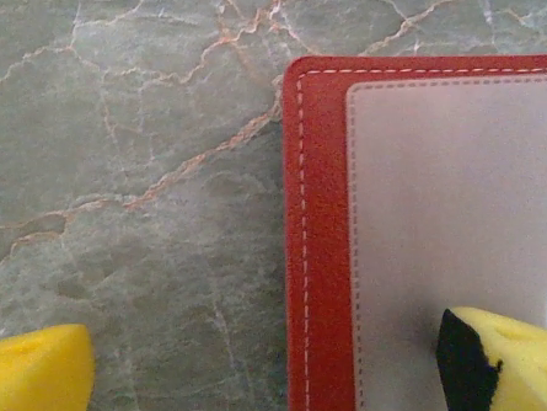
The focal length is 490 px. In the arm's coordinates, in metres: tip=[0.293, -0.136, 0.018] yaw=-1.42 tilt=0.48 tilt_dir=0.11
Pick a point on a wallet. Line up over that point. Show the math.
Wallet: at (488, 182)
Where the gripper would land: (262, 322)
Offset right in the picture: about 0.046 m
Offset up in the picture: about 0.028 m
Picture right, in the arm's axes = (cos(yaw), sin(yaw)) = (cos(-1.42), sin(-1.42)) = (0.150, -0.989)
Picture up, in the arm's axes = (-sin(yaw), cos(yaw)) = (0.989, 0.150)
Move = offset right * picture right + offset up * picture up = 0.046 * (0.150, -0.989) + 0.028 * (0.989, 0.150) = (0.035, -0.041) m
Goal = tip + move = (0.293, -0.136) + (0.035, -0.041) = (0.328, -0.177) m
Length of the move = sqrt(0.035^2 + (-0.041)^2) = 0.054 m
Lined up already (within 0.02 m)? 0.054 >= 0.02, so no
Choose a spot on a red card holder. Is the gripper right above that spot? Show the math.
Red card holder: at (321, 369)
Where the gripper would land: (262, 322)
Offset right in the picture: about 0.012 m
Offset up in the picture: about -0.008 m
Picture right, in the arm's axes = (cos(yaw), sin(yaw)) = (cos(-1.42), sin(-1.42)) = (0.150, -0.989)
Picture up, in the arm's axes = (-sin(yaw), cos(yaw)) = (0.989, 0.150)
Move = offset right * picture right + offset up * picture up = 0.012 * (0.150, -0.989) + (-0.008) * (0.989, 0.150) = (-0.006, -0.013) m
Goal = tip + move = (0.293, -0.136) + (-0.006, -0.013) = (0.287, -0.149) m
Length of the move = sqrt((-0.006)^2 + (-0.013)^2) = 0.014 m
Lined up (within 0.02 m)? 0.014 < 0.02, so yes
